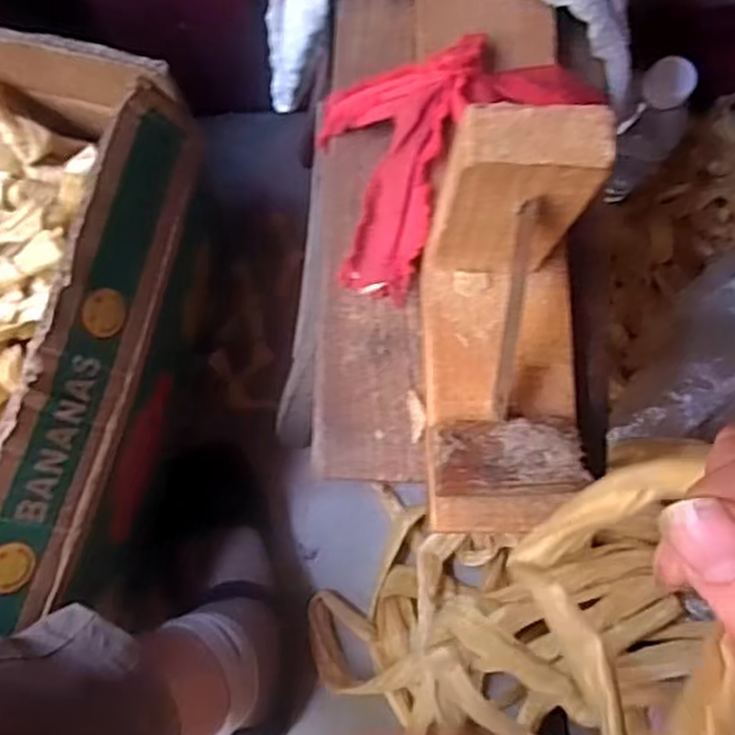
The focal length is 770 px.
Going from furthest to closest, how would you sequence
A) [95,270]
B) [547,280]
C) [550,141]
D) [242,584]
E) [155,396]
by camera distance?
[242,584] > [155,396] > [95,270] > [547,280] > [550,141]

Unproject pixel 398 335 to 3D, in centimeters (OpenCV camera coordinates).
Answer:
(1.3, -1.4, 33.2)

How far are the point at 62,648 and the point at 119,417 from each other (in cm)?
13.2

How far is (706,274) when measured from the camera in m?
0.628

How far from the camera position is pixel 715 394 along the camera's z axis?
1.776 ft

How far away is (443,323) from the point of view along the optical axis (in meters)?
0.315

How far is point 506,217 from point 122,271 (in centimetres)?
27.2

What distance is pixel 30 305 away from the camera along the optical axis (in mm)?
445

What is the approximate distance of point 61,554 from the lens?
0.446 m

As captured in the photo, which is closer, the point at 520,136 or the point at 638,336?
the point at 520,136

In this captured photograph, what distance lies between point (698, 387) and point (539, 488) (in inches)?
12.01

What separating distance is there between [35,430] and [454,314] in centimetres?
24.8

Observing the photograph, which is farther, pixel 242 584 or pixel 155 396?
pixel 242 584

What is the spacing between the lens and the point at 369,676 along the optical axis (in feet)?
2.056

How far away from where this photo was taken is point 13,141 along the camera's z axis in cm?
48.0

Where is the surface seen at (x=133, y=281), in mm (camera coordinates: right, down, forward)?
(-141, -52, 458)

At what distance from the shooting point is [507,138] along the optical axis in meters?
0.220

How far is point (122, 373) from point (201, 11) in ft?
0.906

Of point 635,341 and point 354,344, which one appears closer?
point 354,344

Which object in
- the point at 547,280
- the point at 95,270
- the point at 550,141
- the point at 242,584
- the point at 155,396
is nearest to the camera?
the point at 550,141

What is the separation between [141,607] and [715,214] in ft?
1.954

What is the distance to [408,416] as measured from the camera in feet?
1.073

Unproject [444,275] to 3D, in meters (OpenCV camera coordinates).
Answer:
(0.032, -0.038, 0.314)
